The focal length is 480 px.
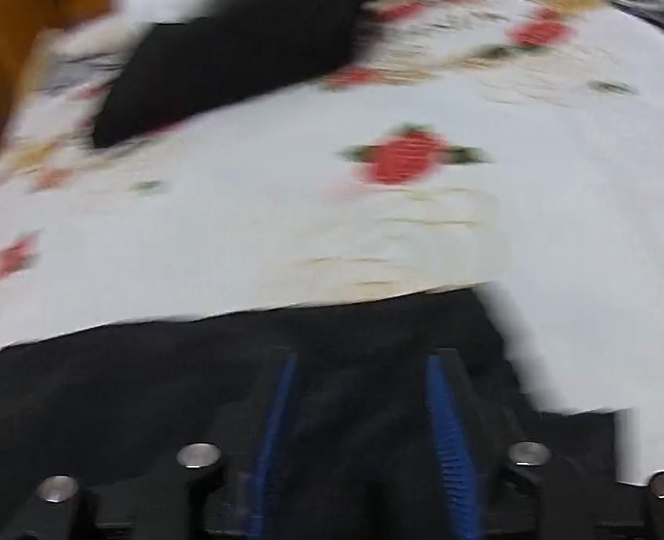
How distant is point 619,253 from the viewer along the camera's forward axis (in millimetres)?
317

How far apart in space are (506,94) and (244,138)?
34.5 centimetres

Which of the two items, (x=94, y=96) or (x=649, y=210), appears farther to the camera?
(x=94, y=96)

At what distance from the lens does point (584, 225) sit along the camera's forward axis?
1.139 ft

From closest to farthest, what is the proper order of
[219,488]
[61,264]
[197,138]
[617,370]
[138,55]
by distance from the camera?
1. [219,488]
2. [617,370]
3. [61,264]
4. [197,138]
5. [138,55]

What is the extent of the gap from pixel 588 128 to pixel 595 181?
90 millimetres

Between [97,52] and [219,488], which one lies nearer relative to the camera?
[219,488]

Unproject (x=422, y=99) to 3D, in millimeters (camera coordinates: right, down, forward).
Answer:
(112, -212, 562)

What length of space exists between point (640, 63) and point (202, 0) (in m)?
0.83

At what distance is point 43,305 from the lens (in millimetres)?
504

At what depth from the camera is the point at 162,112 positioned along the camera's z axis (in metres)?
0.73

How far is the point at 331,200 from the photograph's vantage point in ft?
1.55

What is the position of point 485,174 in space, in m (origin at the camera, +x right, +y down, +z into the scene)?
(0.144, -0.089, 0.427)

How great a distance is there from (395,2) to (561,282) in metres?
0.79

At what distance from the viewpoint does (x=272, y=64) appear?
0.68 m

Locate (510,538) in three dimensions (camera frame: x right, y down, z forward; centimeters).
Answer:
(2.6, 4.1, 6.1)

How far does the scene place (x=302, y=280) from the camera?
406 mm

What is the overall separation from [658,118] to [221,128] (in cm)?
57.5

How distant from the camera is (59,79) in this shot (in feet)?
3.93

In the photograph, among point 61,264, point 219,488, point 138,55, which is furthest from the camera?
point 138,55

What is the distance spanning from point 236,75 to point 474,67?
361mm

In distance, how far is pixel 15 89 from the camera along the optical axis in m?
1.17

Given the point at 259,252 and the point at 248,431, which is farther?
the point at 259,252
